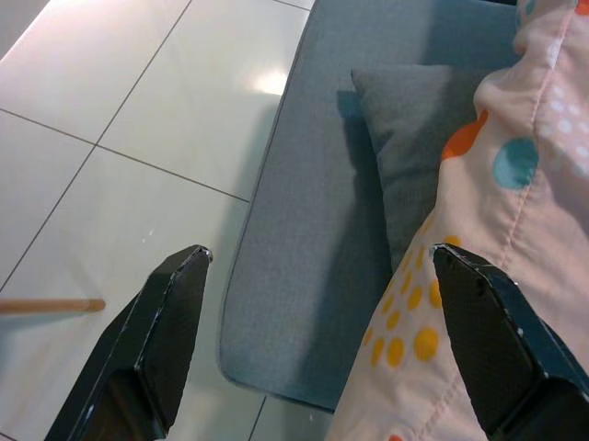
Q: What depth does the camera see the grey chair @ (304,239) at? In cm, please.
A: about 41.1 centimetres
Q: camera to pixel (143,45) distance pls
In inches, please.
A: about 39.6 inches
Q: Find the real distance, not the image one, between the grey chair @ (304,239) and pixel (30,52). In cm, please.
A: about 102.8 centimetres
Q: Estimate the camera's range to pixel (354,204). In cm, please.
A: about 42.3 centimetres
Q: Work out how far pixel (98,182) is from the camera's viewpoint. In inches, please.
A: about 34.2 inches
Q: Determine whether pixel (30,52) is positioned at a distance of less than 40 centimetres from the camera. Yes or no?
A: no
